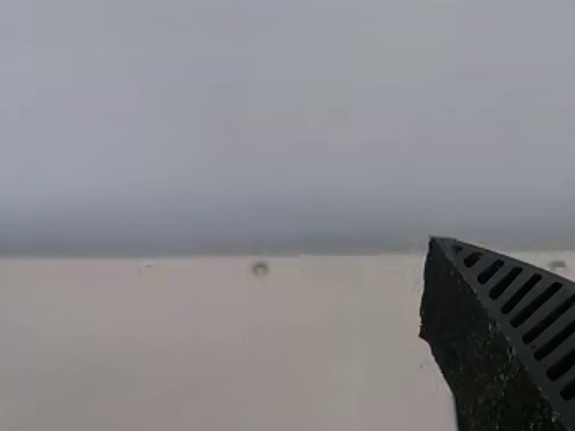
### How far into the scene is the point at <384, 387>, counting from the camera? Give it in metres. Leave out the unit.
0.492

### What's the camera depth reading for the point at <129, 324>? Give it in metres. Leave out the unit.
0.574

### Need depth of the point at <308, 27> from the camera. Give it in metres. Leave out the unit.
0.538

